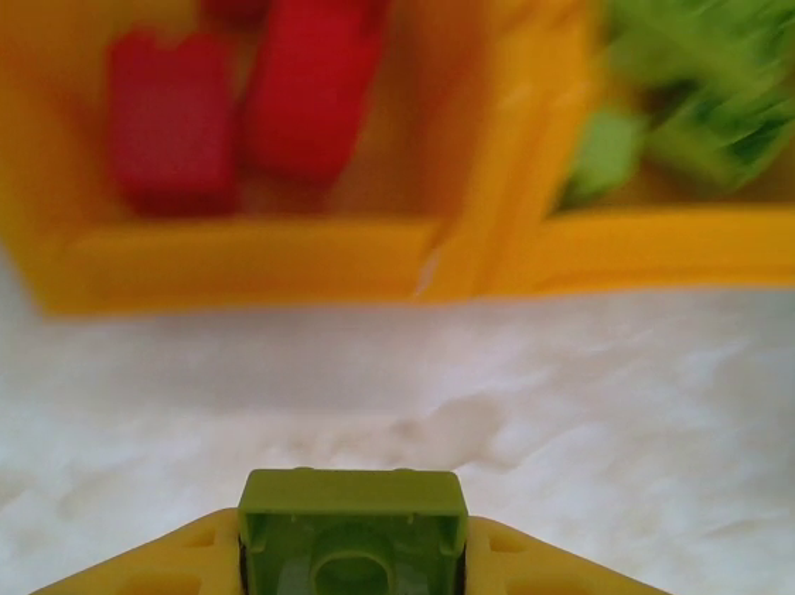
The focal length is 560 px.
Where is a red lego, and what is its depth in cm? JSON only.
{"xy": [171, 119], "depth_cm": 14.5}
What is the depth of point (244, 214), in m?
0.179
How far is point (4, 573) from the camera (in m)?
0.178
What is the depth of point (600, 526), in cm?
19.9
